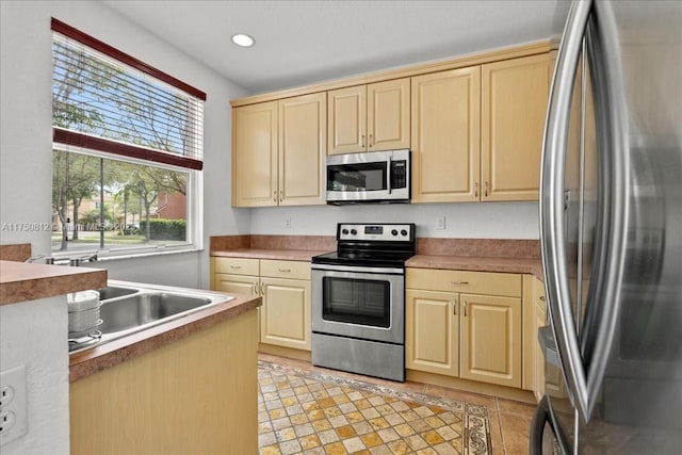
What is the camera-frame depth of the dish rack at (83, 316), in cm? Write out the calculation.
Opposite edges: (81, 290), (86, 346)
True size across the line of sight ≈ 13.8 cm
Apparent size = sqrt((86 - 81)^2 + (346 - 290)^2) = 56 px
Focal length ≈ 340 px
Depth = focal length * true size / apparent size = 340 * 13.8 / 56 = 83.8 cm
